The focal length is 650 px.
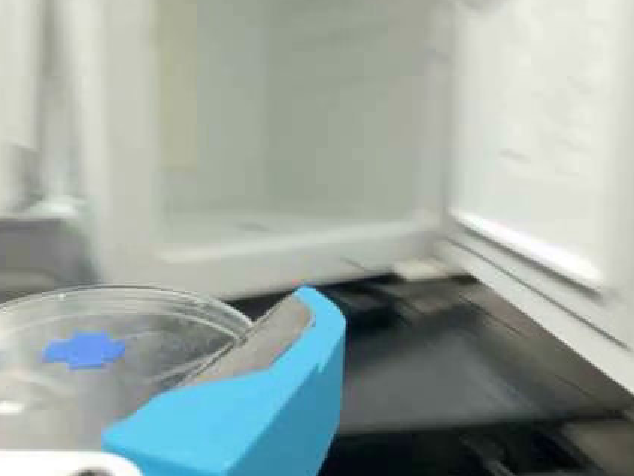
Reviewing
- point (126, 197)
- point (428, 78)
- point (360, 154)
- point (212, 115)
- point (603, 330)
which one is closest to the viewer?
point (603, 330)

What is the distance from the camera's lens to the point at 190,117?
2.394ft

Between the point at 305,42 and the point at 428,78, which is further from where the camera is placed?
the point at 305,42

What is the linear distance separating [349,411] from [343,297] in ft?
0.476

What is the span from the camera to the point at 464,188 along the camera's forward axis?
1.784 feet

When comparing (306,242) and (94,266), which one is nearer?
(94,266)

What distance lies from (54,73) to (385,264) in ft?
0.957

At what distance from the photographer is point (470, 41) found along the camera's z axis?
522 mm

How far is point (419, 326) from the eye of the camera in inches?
19.87

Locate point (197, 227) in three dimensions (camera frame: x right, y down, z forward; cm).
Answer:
(-10.2, -0.9, 54.9)

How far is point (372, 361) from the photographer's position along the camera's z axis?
432mm

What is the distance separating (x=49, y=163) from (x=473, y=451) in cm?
33.6

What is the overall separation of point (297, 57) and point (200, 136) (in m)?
0.140

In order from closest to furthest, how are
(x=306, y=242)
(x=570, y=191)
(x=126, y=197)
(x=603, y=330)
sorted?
1. (x=603, y=330)
2. (x=570, y=191)
3. (x=126, y=197)
4. (x=306, y=242)

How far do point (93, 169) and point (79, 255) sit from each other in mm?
57

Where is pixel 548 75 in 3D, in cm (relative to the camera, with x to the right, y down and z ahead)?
(13.2, -9.3, 38.0)

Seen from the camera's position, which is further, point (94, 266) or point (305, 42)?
point (305, 42)

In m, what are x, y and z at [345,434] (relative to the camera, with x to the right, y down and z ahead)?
(0.015, 0.103, 0.338)

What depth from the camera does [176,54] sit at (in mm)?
716

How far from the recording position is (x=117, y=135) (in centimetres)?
39.2

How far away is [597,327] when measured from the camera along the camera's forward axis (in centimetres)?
32.1

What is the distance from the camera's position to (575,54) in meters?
0.348

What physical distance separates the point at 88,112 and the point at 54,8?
79mm
